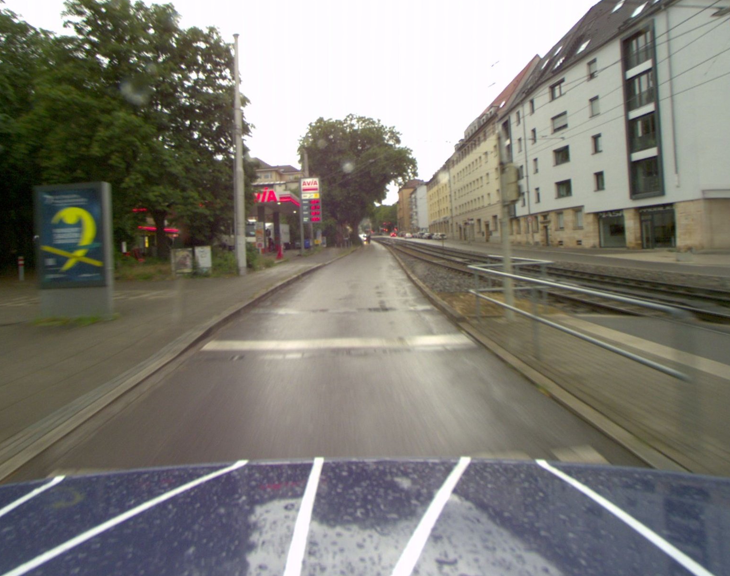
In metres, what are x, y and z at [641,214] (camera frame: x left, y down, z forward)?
(-20.09, -5.62, 34.05)

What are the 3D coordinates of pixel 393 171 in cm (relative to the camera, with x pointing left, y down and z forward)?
(-359, -1657, 6090)

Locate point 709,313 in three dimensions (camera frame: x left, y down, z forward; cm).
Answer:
(-688, 45, 974)

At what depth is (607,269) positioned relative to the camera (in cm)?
2095

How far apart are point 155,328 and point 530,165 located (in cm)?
4731

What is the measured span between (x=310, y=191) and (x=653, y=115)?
83.7 feet

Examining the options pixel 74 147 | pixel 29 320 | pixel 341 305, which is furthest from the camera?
pixel 74 147

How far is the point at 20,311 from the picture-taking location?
958cm

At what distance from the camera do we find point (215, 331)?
23.9ft

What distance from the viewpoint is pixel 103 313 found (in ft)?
25.0

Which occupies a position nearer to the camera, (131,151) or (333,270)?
(131,151)

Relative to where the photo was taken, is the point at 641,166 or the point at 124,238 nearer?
the point at 124,238

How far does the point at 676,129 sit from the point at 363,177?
38.1 m

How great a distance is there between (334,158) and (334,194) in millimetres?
5354

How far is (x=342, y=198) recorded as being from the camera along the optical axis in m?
62.5

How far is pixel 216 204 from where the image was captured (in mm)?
19121

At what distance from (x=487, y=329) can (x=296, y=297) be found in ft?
20.2

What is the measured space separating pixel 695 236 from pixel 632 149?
7.84m

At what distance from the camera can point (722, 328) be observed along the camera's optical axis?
26.6ft

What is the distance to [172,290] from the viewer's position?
13.1m

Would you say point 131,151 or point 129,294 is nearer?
point 129,294

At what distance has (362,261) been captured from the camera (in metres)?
29.2

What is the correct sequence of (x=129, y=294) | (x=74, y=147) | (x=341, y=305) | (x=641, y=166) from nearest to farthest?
(x=341, y=305) < (x=129, y=294) < (x=74, y=147) < (x=641, y=166)
